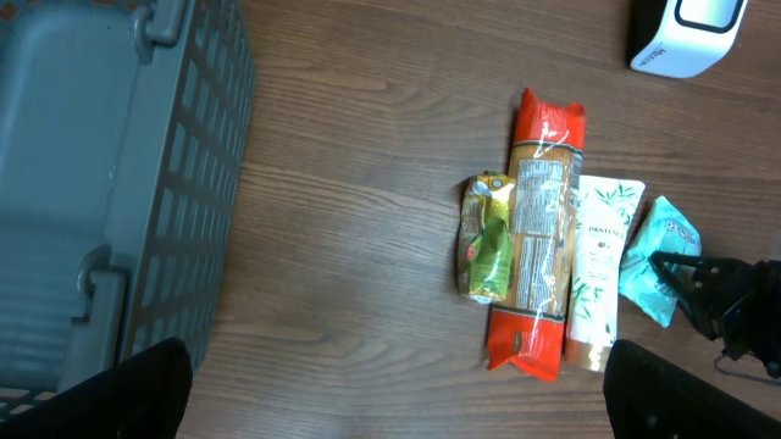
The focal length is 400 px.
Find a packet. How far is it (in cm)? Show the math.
Location: (483, 238)
Endpoints: (484, 303), (487, 172)
Span in pixels = √((487 - 484)² + (303 - 172)²) = 131 px
Actual span ≈ 12.8 cm
Depth = focal length × actual span / span in pixels = 400 × 12.8 / 131 = 39.1 cm
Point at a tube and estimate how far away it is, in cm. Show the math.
Location: (611, 195)
Endpoints: (578, 364), (613, 179)
Span in pixels = √((613 - 578)² + (364 - 179)²) = 188 px
Actual span ≈ 20.9 cm
Depth = focal length × actual span / span in pixels = 400 × 20.9 / 188 = 44.5 cm
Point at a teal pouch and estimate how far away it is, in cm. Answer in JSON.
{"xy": [668, 233], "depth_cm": 44.6}
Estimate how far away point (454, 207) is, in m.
0.447
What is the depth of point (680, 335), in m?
0.460
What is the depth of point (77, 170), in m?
0.389
